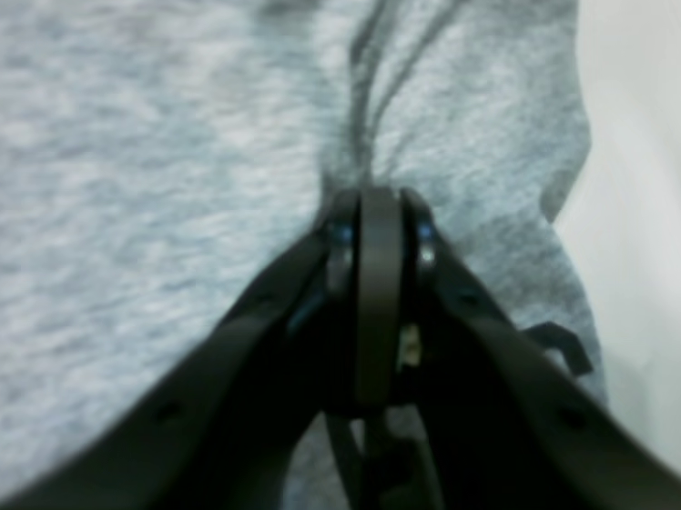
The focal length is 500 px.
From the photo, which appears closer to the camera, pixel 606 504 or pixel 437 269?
pixel 606 504

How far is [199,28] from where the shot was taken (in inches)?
6.01

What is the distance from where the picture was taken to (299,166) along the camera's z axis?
0.147m

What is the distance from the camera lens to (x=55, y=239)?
14.0 cm

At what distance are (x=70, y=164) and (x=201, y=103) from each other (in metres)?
0.040

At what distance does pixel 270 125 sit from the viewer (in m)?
0.148

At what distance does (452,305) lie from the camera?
84 mm

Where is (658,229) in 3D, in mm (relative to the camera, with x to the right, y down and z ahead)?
(111, -9, 163)

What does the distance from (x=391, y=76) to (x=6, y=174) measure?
11.4 cm

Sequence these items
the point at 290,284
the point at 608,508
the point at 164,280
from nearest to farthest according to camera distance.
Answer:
the point at 608,508
the point at 290,284
the point at 164,280

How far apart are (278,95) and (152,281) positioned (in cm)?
6.5

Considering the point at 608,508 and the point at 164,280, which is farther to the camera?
the point at 164,280

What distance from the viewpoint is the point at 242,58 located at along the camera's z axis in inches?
5.99

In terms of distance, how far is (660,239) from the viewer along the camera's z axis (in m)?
0.162

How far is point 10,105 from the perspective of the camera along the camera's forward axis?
146 millimetres

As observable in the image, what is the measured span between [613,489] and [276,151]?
0.121 m

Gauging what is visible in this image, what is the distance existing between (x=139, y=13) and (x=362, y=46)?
68mm

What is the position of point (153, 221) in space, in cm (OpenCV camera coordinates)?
(-5.2, -1.0, 14.3)

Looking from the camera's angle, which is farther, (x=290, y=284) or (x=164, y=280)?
(x=164, y=280)

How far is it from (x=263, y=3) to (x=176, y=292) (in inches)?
3.68

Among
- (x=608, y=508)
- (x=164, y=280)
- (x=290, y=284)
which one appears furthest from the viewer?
(x=164, y=280)

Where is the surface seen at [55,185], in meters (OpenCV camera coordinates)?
(-0.078, -0.019, 0.143)

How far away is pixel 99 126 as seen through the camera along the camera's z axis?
146 millimetres
